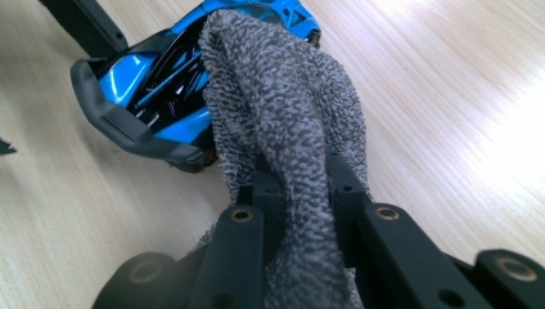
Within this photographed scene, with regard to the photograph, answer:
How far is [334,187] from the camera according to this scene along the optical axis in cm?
7.9

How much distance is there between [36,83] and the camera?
149 mm

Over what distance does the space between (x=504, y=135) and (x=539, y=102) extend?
5.7 cm

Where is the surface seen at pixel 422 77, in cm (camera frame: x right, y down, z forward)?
(11.1, -5.6, 20.5)

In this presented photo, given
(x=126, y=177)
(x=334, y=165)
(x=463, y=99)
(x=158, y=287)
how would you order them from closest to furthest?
(x=158, y=287), (x=334, y=165), (x=126, y=177), (x=463, y=99)

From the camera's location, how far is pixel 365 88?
190 millimetres

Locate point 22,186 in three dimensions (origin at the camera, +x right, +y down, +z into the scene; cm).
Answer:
(-11.4, 1.5, 12.7)

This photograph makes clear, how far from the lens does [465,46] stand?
23.0 centimetres

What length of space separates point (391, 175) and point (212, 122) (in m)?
0.113

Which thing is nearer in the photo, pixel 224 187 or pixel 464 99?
pixel 224 187

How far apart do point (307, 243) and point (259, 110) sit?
4.2 cm

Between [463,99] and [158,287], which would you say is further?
[463,99]

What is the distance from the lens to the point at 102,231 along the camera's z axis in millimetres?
125

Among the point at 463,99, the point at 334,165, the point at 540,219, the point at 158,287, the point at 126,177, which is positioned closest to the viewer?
the point at 158,287

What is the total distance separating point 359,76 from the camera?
0.635ft

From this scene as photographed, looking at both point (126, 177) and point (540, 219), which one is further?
point (540, 219)

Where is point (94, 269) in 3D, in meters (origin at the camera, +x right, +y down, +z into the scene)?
(-0.075, 0.049, 0.118)

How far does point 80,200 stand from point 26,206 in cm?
2.1

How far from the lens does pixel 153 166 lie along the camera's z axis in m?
0.141

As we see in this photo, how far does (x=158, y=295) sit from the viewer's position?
0.168ft

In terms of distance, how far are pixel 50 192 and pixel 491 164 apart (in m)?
0.252

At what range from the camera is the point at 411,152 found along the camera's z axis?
174mm

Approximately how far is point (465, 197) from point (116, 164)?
198 mm
